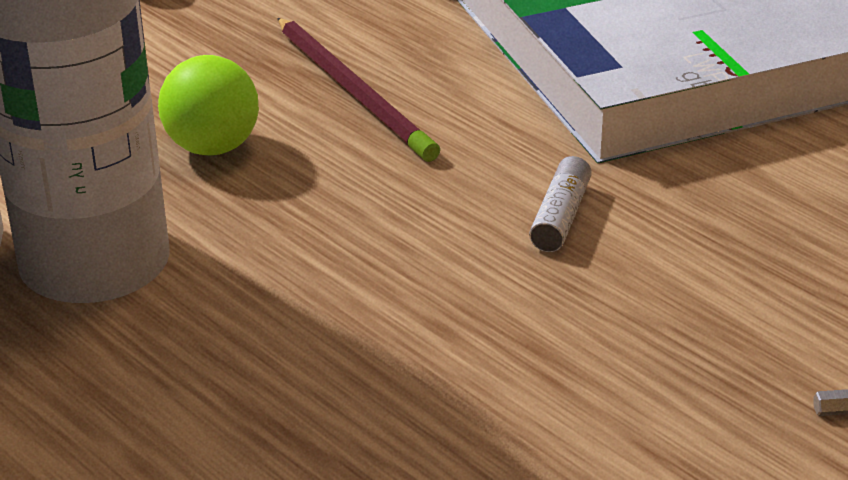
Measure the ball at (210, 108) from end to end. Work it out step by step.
True size ≈ 4.1 cm
Edges: (186, 60), (230, 149)
Apparent size = √((230 − 186)² + (149 − 60)²) = 99 px
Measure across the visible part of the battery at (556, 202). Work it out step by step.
True size ≈ 1.4 cm
Edges: (545, 197), (576, 211)
Apparent size = √((576 − 545)² + (211 − 197)²) = 34 px
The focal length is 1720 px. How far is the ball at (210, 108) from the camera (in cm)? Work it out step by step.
Distance from the camera = focal length × true size ÷ apparent size = 1720 × 4.1 ÷ 99 = 71.2 cm
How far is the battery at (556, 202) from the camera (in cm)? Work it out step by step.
Distance from the camera = focal length × true size ÷ apparent size = 1720 × 1.4 ÷ 34 = 70.8 cm
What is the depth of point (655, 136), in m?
0.742
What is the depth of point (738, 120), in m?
0.755
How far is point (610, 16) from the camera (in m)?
0.782
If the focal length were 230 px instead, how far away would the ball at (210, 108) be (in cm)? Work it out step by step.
Distance from the camera = focal length × true size ÷ apparent size = 230 × 4.1 ÷ 99 = 9.5 cm
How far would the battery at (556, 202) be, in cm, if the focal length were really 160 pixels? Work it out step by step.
Distance from the camera = focal length × true size ÷ apparent size = 160 × 1.4 ÷ 34 = 6.6 cm
